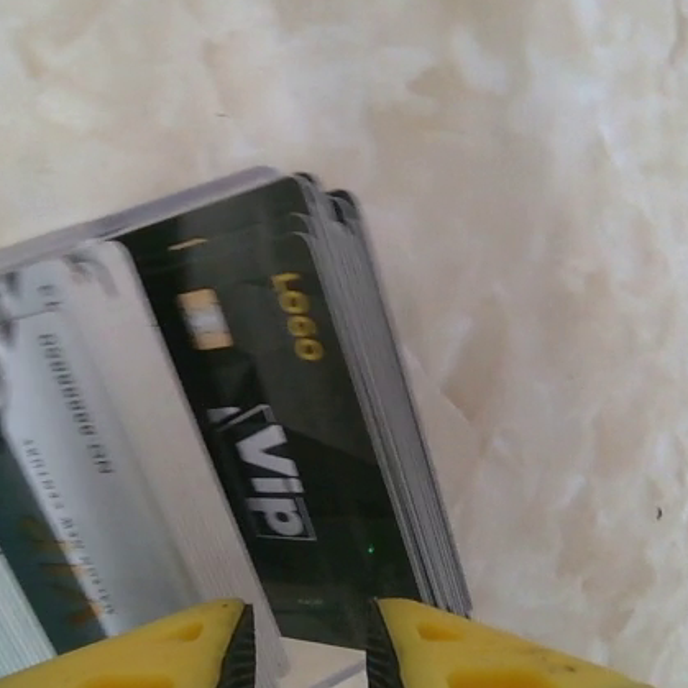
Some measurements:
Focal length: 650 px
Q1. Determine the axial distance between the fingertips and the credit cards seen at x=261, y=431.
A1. ~3.6cm

